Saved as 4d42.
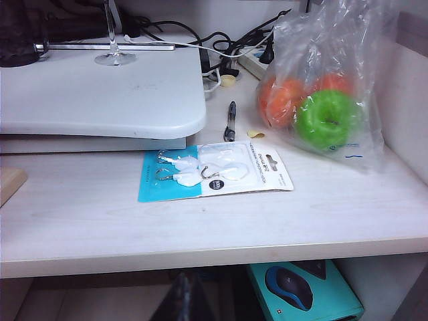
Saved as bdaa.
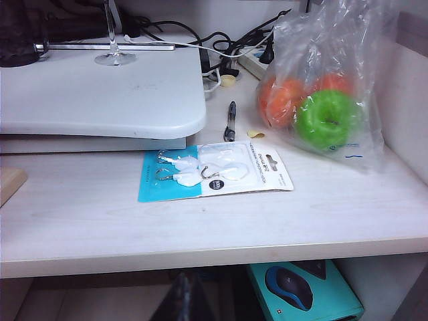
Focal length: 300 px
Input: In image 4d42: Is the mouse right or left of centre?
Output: right
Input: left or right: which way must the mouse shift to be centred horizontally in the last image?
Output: left
